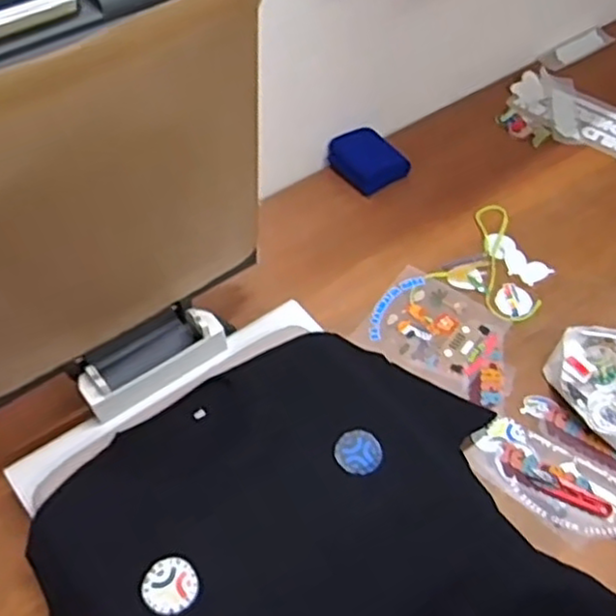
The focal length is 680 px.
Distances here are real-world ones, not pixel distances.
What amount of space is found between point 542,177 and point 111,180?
81.4 cm

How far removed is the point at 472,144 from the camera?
1.291 meters

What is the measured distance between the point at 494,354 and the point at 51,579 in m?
0.649

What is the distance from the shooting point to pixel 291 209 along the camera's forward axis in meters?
1.194

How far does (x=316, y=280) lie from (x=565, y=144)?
1.862 feet

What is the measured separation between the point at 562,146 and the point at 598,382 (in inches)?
20.82

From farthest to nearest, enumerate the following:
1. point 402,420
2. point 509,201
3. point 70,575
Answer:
point 509,201, point 402,420, point 70,575

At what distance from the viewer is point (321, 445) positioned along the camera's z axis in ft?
2.616

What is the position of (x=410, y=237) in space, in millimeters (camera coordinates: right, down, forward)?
(172, -116, 1131)

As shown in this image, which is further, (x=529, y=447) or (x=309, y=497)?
(x=529, y=447)

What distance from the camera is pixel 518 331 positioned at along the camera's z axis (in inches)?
40.22

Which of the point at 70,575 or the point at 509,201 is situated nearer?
the point at 70,575

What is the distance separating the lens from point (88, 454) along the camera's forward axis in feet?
2.619

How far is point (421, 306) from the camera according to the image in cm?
104.5

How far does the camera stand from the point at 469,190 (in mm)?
1247

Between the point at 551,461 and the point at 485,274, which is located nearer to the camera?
the point at 551,461

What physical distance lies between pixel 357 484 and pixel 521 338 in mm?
404

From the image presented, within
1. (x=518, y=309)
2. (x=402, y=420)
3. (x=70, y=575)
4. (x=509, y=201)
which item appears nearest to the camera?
(x=70, y=575)

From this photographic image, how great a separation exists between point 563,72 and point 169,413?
1.059 metres

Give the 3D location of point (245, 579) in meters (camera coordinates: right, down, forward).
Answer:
(-0.067, 0.289, 0.711)

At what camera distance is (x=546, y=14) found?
1390mm

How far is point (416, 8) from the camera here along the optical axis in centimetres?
128.3

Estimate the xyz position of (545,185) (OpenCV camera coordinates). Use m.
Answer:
(0.432, -0.222, 1.215)
